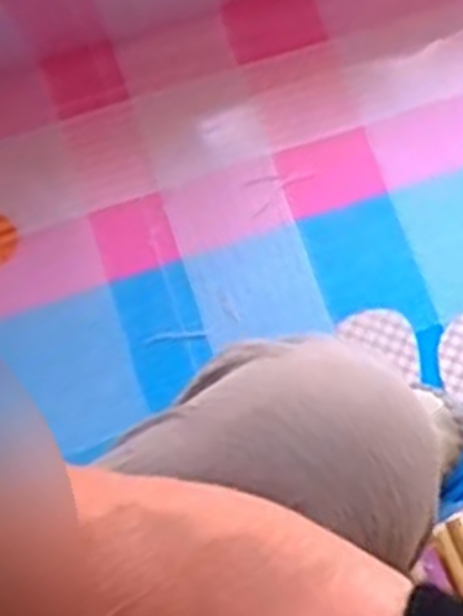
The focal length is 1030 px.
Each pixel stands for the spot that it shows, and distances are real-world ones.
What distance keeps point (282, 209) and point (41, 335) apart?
20.8cm

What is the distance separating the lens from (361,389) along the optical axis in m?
0.342

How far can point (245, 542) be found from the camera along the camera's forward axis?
0.940 ft

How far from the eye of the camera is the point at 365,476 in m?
0.325

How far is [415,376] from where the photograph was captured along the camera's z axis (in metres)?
0.759

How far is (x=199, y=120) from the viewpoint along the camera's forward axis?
0.856 m

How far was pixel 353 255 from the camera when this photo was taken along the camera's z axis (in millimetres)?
784

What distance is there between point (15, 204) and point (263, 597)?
642 mm

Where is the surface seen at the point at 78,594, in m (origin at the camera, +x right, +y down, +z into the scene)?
(-0.038, 0.072, 0.275)

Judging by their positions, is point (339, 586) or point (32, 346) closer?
point (339, 586)

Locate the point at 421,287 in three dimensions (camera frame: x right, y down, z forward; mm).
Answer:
(144, -16, 777)

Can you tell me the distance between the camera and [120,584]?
0.276 meters

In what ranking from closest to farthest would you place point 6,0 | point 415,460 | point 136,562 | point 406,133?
point 136,562
point 415,460
point 6,0
point 406,133

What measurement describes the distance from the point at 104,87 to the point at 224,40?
104 mm

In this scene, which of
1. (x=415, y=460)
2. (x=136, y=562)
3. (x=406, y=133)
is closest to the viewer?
(x=136, y=562)

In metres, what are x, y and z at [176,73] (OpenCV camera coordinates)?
(-0.045, -0.190, 0.829)

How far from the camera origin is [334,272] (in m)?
0.787

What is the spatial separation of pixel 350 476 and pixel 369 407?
2.5 cm

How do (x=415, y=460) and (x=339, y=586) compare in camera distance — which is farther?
(x=415, y=460)

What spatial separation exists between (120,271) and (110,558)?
0.559 m

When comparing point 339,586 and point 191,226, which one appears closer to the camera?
point 339,586

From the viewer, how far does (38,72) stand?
82.8 cm

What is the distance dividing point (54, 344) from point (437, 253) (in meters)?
0.301
